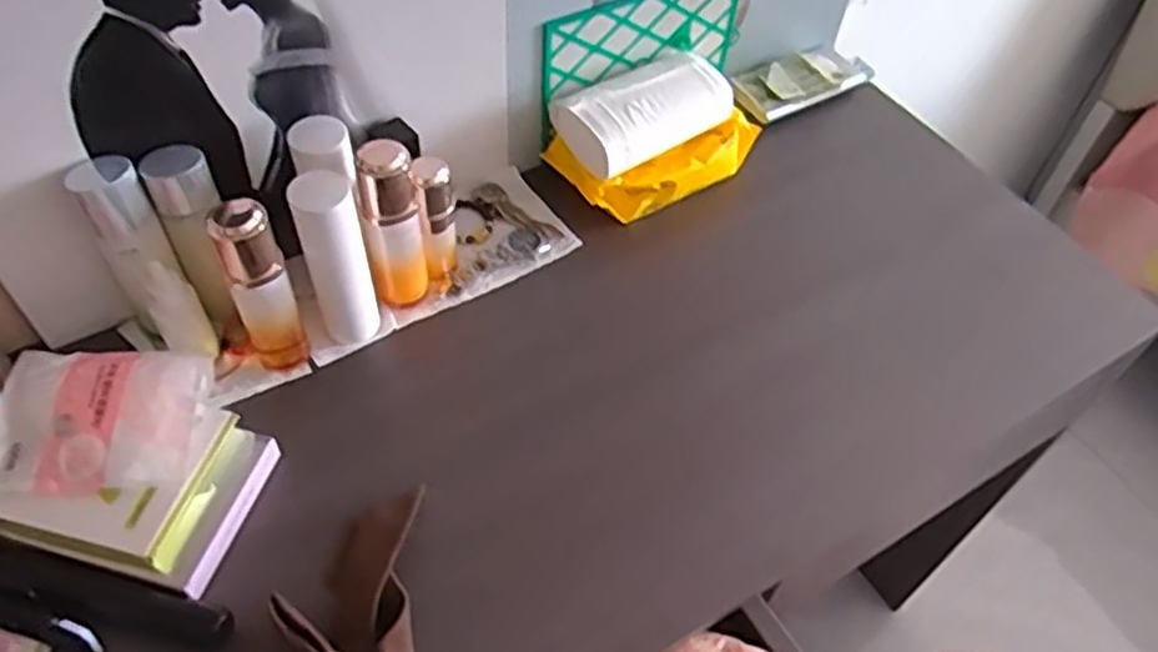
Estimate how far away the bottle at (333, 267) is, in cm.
68.0
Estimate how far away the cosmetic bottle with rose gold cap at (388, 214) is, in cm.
69.9
